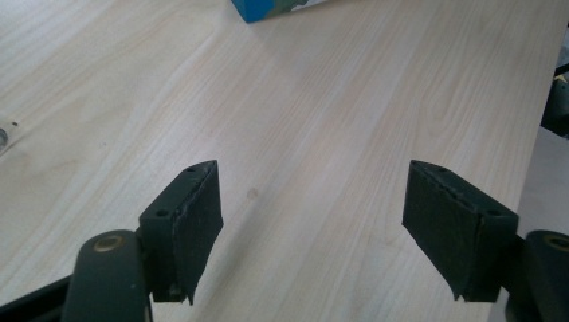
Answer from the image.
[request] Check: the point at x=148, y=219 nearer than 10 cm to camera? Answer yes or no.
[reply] yes
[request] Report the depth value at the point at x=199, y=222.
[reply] 8.3 cm
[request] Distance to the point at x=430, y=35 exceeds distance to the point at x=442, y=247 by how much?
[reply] 15.6 cm
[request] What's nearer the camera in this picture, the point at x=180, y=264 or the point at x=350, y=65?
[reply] the point at x=180, y=264
